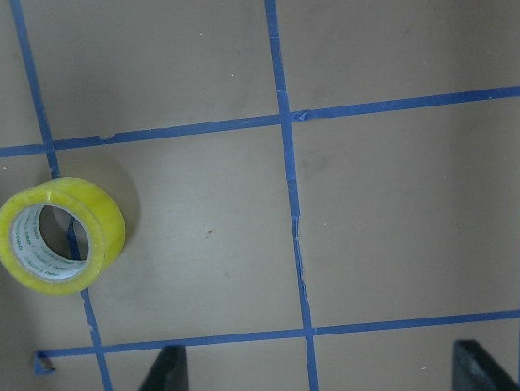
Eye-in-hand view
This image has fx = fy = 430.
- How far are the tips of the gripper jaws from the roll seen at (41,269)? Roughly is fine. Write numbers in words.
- thirty-nine centimetres
